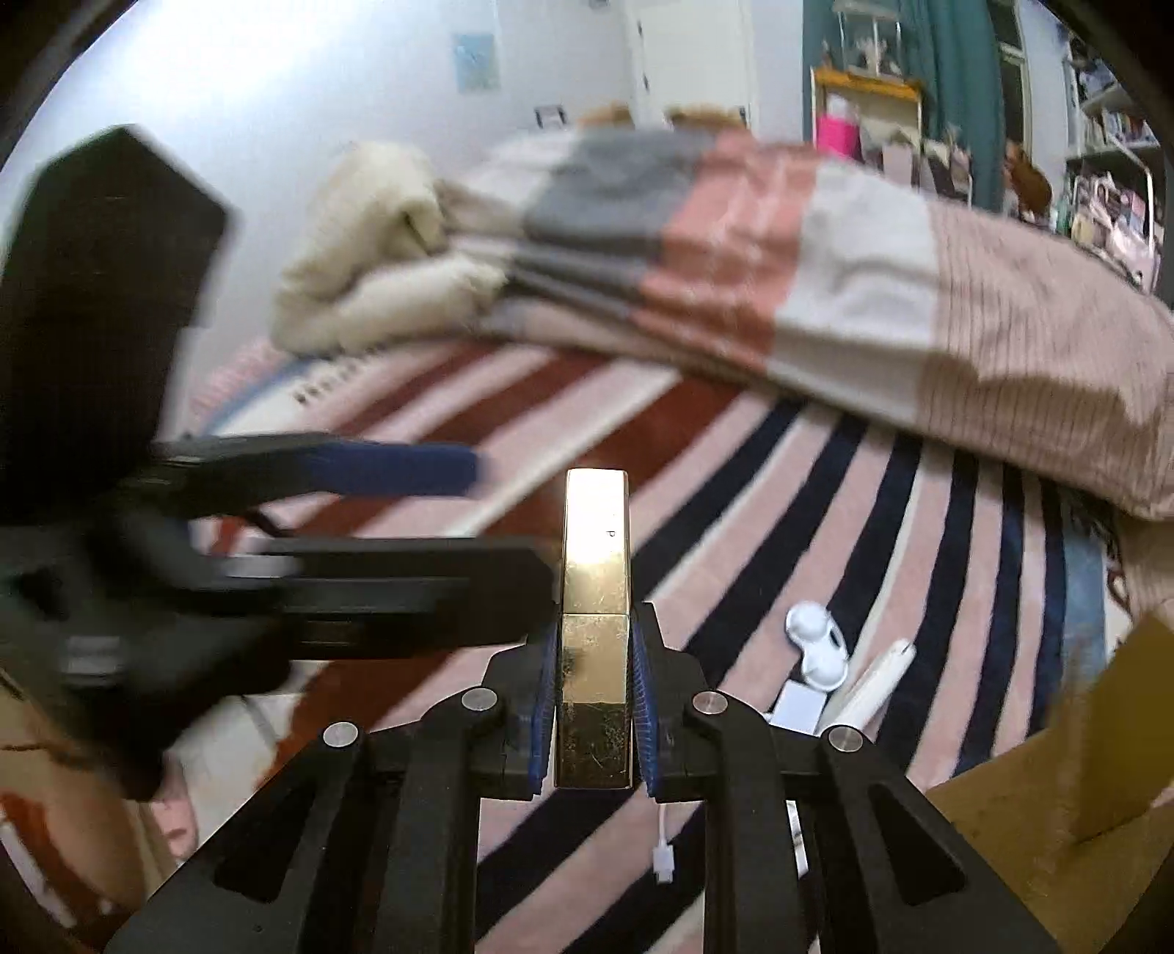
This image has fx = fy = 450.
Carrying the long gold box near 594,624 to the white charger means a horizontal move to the right in the frame.
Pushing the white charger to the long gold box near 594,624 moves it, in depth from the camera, closer
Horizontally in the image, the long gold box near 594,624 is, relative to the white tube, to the left.
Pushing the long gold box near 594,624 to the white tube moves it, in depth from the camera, farther
